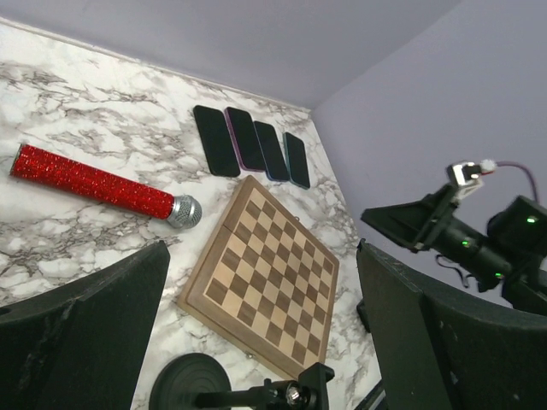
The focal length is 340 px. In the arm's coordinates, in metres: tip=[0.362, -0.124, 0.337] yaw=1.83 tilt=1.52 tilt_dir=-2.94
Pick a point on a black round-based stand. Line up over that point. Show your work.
Black round-based stand: pixel (194, 373)
Spot straight below the gripper: (49, 358)
Error right in the picture: about 0.161 m
Error up in the picture: about 0.003 m
Picture right, in the arm's axes = (cos(yaw), sin(yaw)) = (cos(1.83), sin(1.83)) = (-0.256, 0.967)
Picture up, in the arm's axes = (-sin(yaw), cos(yaw)) = (-0.967, -0.256)
Move = error right * picture right + error up * picture up = 0.161 * (-0.256, 0.967) + 0.003 * (-0.967, -0.256) = (-0.044, 0.155) m
Goal = tip + move = (0.362, -0.124) + (-0.044, 0.155) = (0.318, 0.031) m
Length of the move = sqrt((-0.044)^2 + 0.155^2) = 0.161 m
Already lined up (within 0.02 m)? 0.161 >= 0.02, so no
